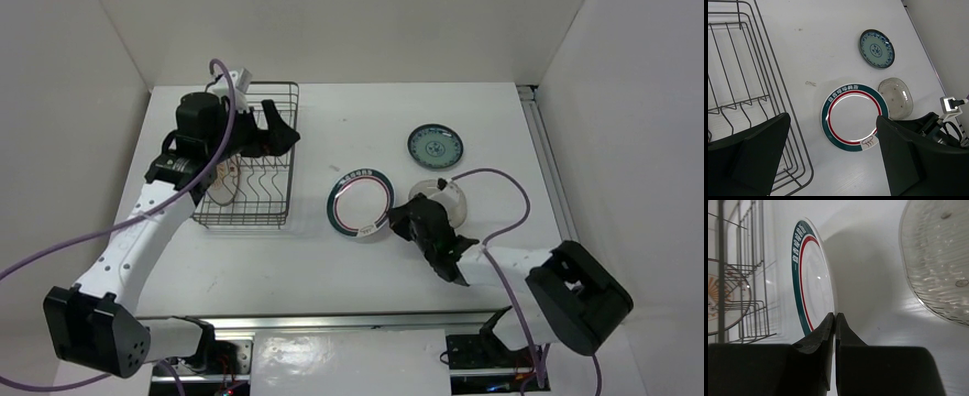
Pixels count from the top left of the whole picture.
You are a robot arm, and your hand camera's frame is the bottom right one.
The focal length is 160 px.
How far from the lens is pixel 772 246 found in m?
0.39

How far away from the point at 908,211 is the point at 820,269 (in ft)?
0.41

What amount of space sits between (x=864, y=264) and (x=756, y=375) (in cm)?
19.2

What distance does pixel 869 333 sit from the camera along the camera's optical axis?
0.650ft

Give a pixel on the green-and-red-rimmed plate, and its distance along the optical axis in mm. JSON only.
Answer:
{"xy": [809, 281], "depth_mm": 249}

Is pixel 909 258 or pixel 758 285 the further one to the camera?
pixel 758 285

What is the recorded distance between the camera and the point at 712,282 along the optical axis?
41.9 centimetres

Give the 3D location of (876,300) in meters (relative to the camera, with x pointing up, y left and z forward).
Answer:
(-0.005, -0.041, 0.193)

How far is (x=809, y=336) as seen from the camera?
90 millimetres

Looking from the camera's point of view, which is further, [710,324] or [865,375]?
[710,324]

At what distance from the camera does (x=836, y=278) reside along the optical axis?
24.1 centimetres

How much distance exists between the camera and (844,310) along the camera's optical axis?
0.746 ft

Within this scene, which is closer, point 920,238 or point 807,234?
point 920,238

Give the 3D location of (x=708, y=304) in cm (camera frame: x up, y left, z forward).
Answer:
(-1.9, 34.1, 40.3)

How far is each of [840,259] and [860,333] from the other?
0.357 feet

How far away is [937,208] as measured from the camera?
0.15 m

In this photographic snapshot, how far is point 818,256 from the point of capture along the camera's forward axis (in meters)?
0.21

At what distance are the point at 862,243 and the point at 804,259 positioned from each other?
90mm
